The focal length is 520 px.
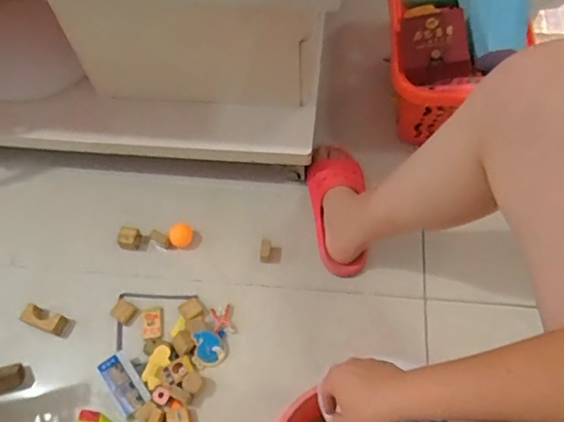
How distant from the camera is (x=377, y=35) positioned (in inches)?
45.39

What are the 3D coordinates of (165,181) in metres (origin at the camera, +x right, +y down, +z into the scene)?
(-0.221, -0.056, 0.988)

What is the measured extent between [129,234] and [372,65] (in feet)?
2.190

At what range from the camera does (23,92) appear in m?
0.933

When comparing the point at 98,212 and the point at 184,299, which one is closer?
the point at 184,299

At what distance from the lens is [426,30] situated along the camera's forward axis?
0.864 m

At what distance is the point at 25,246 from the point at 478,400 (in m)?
0.790

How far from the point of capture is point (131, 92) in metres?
0.942

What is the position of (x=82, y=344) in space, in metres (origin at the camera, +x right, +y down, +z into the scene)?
(-0.322, 0.216, 0.841)

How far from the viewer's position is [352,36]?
1161 mm

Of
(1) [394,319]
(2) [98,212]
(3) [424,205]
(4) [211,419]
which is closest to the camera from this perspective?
(3) [424,205]

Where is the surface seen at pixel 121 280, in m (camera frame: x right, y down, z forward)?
(-0.275, 0.118, 0.887)

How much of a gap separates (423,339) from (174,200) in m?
0.509

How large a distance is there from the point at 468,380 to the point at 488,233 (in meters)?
0.513

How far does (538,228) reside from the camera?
19.76 inches

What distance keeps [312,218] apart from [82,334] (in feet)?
1.415

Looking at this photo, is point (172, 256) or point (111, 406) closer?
point (111, 406)

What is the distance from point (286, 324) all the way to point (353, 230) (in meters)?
0.191

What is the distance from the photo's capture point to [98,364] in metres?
0.828

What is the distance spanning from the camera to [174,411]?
2.525 ft

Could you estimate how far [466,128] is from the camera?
0.517 m

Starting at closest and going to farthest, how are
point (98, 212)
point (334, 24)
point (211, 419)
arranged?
point (211, 419), point (98, 212), point (334, 24)

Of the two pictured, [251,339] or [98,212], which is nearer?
[251,339]
